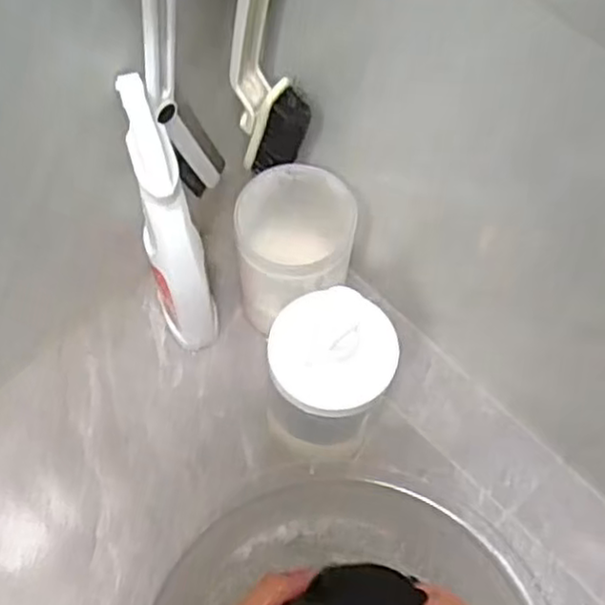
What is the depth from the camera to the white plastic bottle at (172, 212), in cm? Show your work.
Edges: (125, 72), (201, 347)
Real size parallel to the image plane ≈ 23.7 cm
Size in the image = √((201 - 125)² + (347 - 72)²) = 285 px
Focal length ≈ 730 px
Depth = focal length · real size / size in the image = 730 · 23.7 / 285 = 60.7 cm
